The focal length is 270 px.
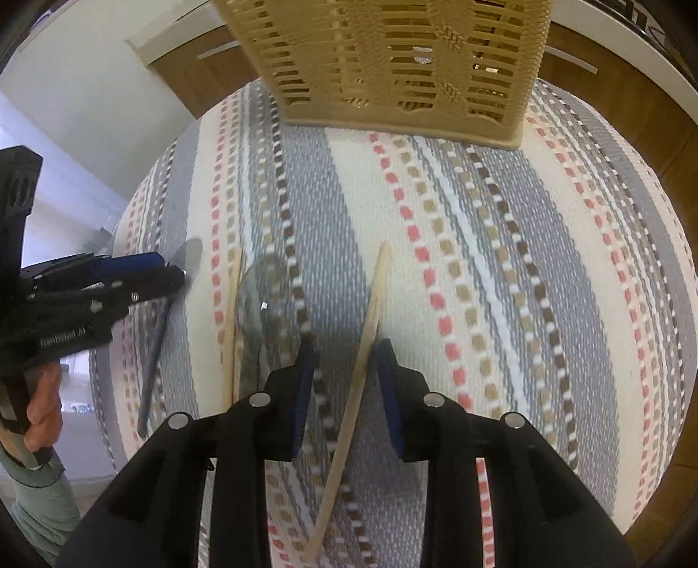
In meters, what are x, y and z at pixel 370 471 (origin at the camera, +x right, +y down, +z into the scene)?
(0.011, 0.094, 0.113)

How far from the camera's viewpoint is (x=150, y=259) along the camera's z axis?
0.167 m

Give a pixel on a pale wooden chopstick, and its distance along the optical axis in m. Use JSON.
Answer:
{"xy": [361, 381], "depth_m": 0.127}

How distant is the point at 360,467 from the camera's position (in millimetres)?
115

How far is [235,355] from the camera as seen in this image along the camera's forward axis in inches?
5.74

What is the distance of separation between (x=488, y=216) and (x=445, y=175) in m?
0.036

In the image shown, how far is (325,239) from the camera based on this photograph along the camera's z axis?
15.2cm

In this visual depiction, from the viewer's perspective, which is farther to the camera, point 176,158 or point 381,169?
point 176,158

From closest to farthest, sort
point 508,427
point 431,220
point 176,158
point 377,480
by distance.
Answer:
1. point 508,427
2. point 377,480
3. point 431,220
4. point 176,158

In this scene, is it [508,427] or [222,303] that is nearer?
[508,427]

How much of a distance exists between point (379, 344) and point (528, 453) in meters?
0.080

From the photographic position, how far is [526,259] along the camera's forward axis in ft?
0.402

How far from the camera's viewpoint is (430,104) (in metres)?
0.134

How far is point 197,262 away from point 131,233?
125 mm

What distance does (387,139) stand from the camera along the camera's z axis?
0.533 feet

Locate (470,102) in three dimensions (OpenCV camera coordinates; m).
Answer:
(0.071, -0.106, 0.121)

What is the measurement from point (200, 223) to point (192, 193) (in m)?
0.040

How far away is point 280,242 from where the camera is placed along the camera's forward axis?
0.158m
